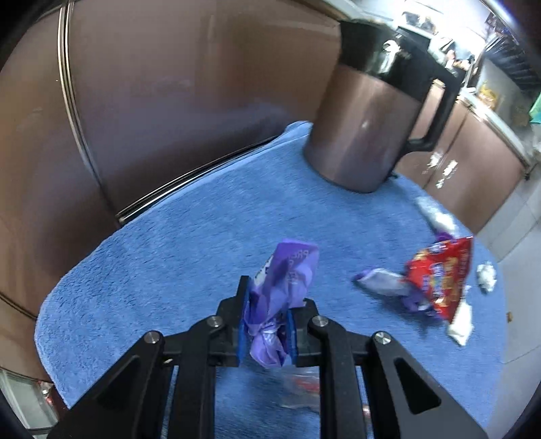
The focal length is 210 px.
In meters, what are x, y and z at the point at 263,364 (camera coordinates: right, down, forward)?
(-0.002, 0.082, 0.105)

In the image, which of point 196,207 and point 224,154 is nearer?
point 196,207

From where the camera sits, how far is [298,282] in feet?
0.296

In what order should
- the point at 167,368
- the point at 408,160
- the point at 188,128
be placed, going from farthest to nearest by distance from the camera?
the point at 408,160 → the point at 188,128 → the point at 167,368

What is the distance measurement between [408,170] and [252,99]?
1013mm

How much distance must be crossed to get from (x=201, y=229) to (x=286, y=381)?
161mm

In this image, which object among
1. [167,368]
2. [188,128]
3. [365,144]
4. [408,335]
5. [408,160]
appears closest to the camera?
[167,368]

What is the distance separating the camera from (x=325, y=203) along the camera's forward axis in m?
0.257

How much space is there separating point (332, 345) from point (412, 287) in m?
0.142

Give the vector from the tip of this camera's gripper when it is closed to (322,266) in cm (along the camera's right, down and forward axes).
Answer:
(5.4, 0.4, 6.7)

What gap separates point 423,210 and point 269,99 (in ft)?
1.114

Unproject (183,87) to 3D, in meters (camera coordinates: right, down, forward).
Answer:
(-0.107, -0.178, 0.204)

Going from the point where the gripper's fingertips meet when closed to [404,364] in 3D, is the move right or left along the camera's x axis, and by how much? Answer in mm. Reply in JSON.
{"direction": "right", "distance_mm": 49}

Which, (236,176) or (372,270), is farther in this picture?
(236,176)

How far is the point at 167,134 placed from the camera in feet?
0.777

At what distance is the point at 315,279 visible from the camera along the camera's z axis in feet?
0.615

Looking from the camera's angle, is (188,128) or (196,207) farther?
(188,128)

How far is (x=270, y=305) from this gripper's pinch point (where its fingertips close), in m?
0.036

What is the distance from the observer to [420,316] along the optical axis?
0.552 feet

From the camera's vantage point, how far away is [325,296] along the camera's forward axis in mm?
178

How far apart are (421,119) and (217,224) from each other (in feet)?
3.591

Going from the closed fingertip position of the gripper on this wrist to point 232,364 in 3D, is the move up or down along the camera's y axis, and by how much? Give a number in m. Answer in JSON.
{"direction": "down", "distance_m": 0.018}

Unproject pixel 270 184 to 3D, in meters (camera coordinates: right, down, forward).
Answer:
(0.004, -0.055, 0.264)

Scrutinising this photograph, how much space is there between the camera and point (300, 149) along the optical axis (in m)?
0.333

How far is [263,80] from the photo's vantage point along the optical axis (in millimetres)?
291

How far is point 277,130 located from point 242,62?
198 millimetres

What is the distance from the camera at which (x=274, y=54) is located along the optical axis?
0.261 meters
